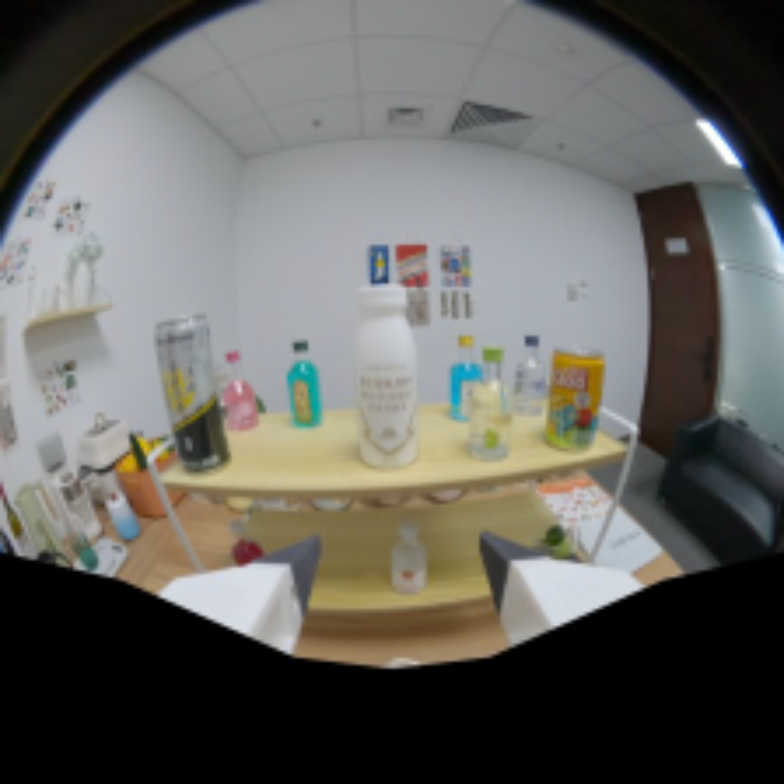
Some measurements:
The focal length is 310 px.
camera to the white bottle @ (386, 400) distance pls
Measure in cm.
23.7cm, roughly.

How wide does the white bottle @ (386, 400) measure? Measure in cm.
Probably around 4.4cm.

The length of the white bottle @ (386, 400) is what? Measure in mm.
Roughly 147mm.

